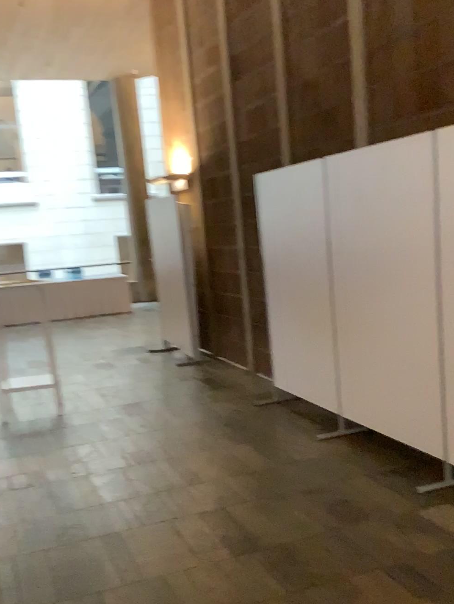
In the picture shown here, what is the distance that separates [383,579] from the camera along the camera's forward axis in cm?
301

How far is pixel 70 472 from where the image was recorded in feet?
15.8

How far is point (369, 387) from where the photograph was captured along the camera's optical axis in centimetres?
471

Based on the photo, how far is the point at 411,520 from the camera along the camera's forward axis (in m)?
3.56

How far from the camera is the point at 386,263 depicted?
4.32 meters

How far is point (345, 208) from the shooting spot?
186 inches

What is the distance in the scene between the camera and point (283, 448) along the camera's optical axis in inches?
194

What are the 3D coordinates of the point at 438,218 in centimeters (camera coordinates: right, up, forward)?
(110, 43, 380)

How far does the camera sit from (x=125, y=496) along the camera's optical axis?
429 cm

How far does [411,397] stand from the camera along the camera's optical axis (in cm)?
426

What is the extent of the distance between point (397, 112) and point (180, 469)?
8.54 ft

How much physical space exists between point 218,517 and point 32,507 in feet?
3.83

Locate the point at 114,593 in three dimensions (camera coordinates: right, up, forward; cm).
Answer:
(-49, -127, 315)

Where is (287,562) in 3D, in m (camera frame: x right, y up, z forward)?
(0.27, -1.18, 3.26)
